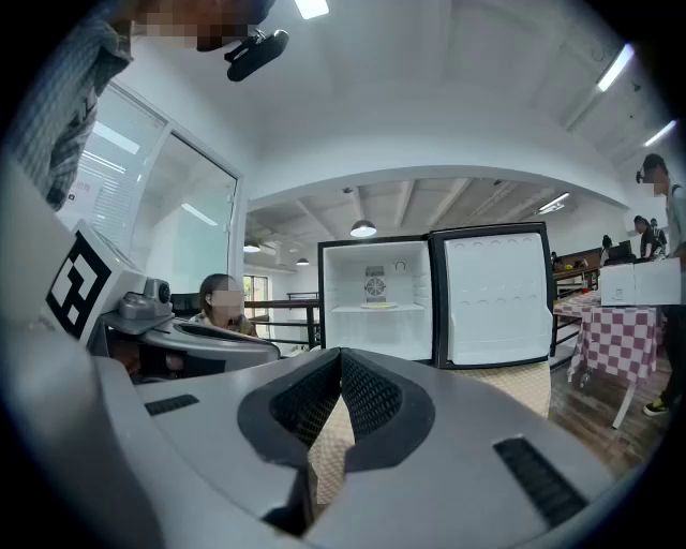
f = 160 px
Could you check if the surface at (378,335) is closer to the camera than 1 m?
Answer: yes
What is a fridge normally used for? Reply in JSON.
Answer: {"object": "fridge", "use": "keeping food and drinks cold"}
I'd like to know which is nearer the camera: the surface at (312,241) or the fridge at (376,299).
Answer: the fridge at (376,299)
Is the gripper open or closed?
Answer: Slightly open, tips nearly touching
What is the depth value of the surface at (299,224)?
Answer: 4.00 m
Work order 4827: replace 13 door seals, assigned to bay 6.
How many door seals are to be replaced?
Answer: The work order calls for 13 door seals to be replaced.
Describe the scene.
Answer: A gray gripper with black textured pads points toward a small fridge whose door stands open in a bright indoor space with white walls. Several people are around, and a table with a checkered cloth stands on the right. Hanging lamps and ceiling lights are visible overhead.
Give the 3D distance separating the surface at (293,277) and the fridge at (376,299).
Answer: 4.10 m
